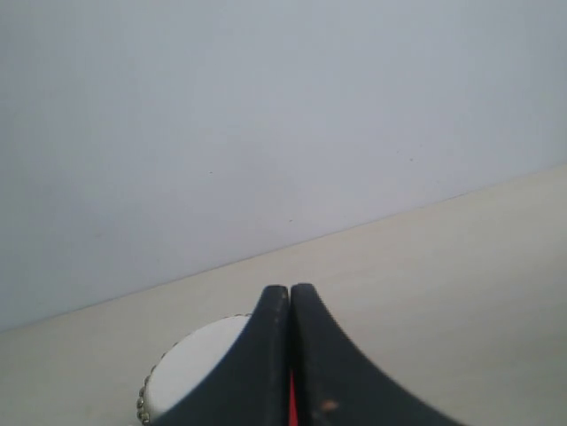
- Looking at this frame, how far are the fingertips from the drumhead at x=190, y=364?
A: 0.24 m
B: 0.35 m
- A
